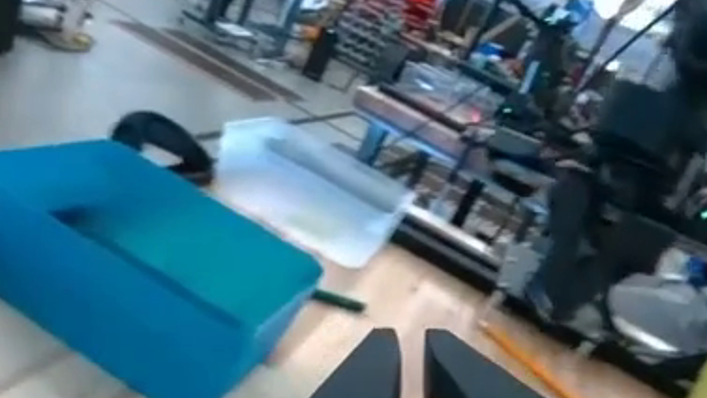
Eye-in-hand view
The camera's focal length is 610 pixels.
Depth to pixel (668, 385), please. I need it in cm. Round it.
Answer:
approximately 63 cm
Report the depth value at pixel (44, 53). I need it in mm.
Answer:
approximately 3591 mm
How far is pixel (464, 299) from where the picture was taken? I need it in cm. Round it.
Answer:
approximately 63 cm
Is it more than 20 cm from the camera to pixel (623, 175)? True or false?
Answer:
true
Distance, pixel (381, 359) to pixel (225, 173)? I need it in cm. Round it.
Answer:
approximately 53 cm
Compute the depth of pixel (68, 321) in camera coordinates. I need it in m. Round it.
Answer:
approximately 0.32 m
